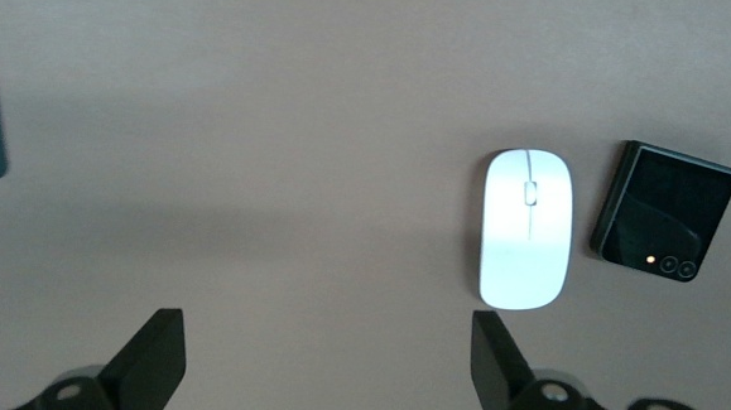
Question: What's the left-right separation from the fingertips to the phone?
Answer: Right: 21.8 centimetres.

Question: Tell me how far the end effector's fingertips are from the mouse.
Answer: 19.2 centimetres.

Question: How far is the phone from me, looking through this camera?
Answer: 32.7 centimetres.

